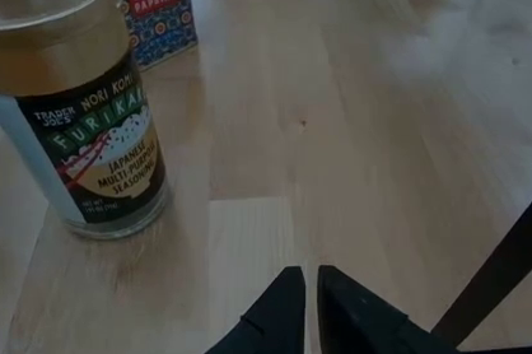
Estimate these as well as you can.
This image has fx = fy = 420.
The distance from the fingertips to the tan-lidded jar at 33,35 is 0.12m.
